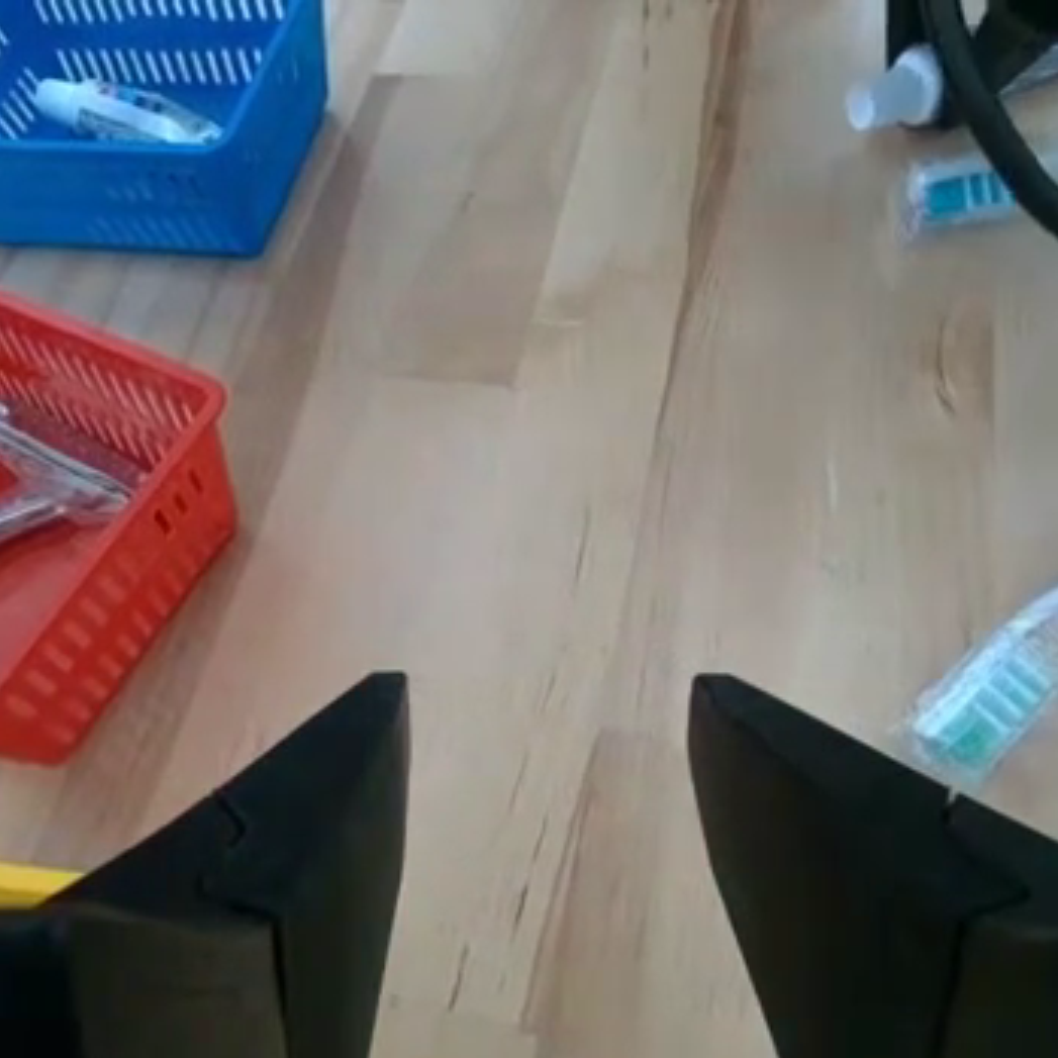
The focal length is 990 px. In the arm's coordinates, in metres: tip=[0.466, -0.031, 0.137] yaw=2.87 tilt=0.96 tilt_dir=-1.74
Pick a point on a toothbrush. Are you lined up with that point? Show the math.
Toothbrush: at (992, 695)
Going straight down, the gripper lands at: (595, 981)
Offset right in the picture ≈ 0.096 m
Offset up in the picture ≈ 0.057 m
Picture right, in the arm's axes = (cos(yaw), sin(yaw)) = (cos(2.87), sin(2.87)) = (-0.963, 0.268)
Picture up, in the arm's axes = (-sin(yaw), cos(yaw)) = (-0.268, -0.963)
Move = offset right * picture right + offset up * picture up = 0.096 * (-0.963, 0.268) + 0.057 * (-0.268, -0.963) = (-0.108, -0.029) m
New position = tip + move = (0.466, -0.031) + (-0.108, -0.029) = (0.358, -0.060) m
Distance to move = sqrt((-0.108)^2 + (-0.029)^2) = 0.112 m
Lined up (within 0.02 m)? 0.112 >= 0.02, so no
